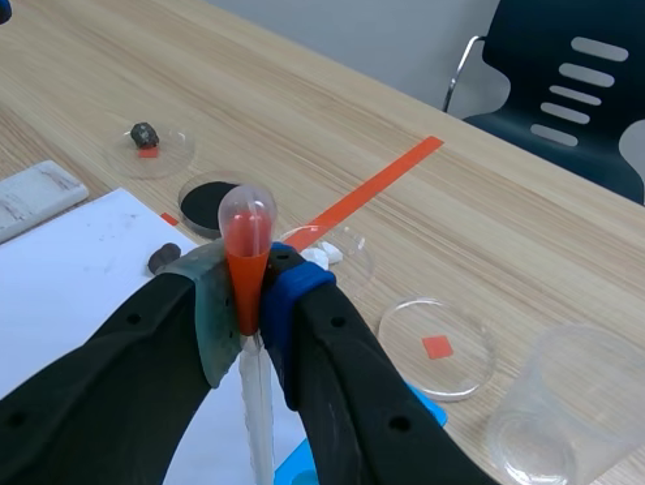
The distance from the camera to the surface at (x=374, y=243) exceeds that to the dropper at (x=246, y=235) by 14.7 in.
From the look of it, the surface at (x=289, y=423) is 13.5 in from the camera.
The image puts the surface at (x=175, y=184) at a depth of 19.8 in.
When the surface at (x=170, y=344) and the surface at (x=618, y=351) are compared by distance to the camera, the closer is the surface at (x=170, y=344).
The surface at (x=465, y=43) sits 48.9 in from the camera.
From the dropper at (x=246, y=235) to the surface at (x=237, y=24) it is 30.4 in.
